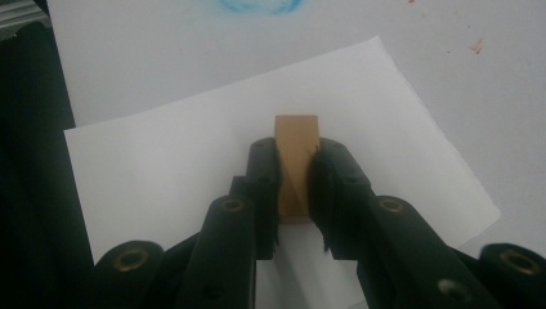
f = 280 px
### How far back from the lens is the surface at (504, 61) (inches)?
5.6 inches.

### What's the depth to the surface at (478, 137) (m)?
0.126 meters.

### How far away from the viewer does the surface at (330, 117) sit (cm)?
12.5 centimeters.

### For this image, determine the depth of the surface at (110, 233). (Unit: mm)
102 millimeters.

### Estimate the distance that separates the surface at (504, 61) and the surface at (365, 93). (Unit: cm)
7.9 centimeters.

